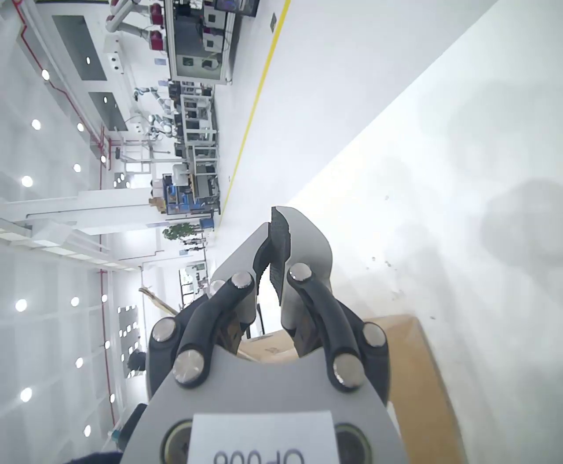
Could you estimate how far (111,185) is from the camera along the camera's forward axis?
6638mm

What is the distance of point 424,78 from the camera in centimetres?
16.0

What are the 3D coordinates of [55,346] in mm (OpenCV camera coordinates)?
(-4850, 2748, 4328)

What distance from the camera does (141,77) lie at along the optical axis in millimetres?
5521

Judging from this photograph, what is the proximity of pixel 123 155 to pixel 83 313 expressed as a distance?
14.574 feet

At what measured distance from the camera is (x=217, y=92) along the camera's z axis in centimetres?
420.6

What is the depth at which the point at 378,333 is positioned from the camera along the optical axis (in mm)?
69

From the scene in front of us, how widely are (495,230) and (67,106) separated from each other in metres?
8.57

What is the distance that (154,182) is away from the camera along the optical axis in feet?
19.13

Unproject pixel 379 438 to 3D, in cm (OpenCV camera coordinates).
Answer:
(2.5, 5.0, 4.5)

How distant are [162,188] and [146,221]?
0.99 meters

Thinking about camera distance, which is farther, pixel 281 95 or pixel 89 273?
pixel 89 273

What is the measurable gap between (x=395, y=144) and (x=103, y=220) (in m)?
6.94

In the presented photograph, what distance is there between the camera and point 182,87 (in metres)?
4.67

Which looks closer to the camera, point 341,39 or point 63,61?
point 341,39

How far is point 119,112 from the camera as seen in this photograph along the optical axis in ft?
20.70

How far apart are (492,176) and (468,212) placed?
0.097ft

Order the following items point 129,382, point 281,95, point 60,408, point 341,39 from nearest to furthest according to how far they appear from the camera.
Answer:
point 341,39
point 281,95
point 60,408
point 129,382

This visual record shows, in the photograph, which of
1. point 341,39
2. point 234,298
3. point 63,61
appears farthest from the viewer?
point 63,61

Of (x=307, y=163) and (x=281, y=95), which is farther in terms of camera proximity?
(x=281, y=95)

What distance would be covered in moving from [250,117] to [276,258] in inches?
107.87

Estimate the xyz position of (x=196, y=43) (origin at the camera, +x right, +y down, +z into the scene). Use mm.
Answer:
(-1021, -2413, 2708)

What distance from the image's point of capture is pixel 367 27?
34.41 inches
